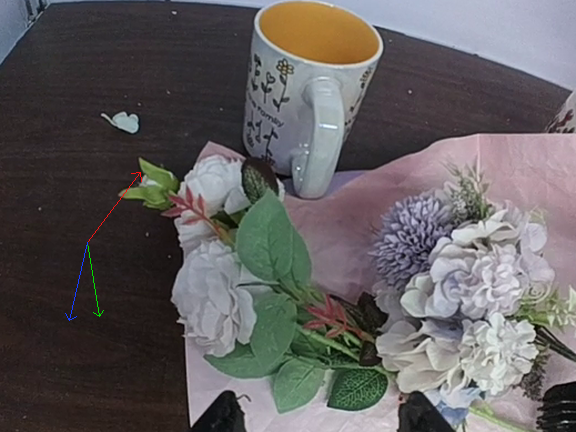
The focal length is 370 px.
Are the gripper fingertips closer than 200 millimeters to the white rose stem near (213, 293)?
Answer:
Yes
